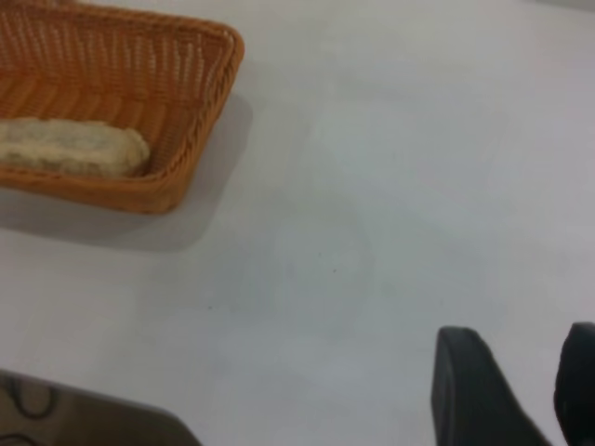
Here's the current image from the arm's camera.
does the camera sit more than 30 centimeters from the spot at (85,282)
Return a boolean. True
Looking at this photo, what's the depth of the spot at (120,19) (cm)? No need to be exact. It's 53 centimeters away.
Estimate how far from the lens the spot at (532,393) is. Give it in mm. Its depth is about 433 millimeters.
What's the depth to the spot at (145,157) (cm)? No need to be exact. About 51 centimeters.
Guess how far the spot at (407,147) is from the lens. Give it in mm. 563 millimeters.
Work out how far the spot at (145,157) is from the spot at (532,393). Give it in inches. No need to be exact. roughly 15 inches
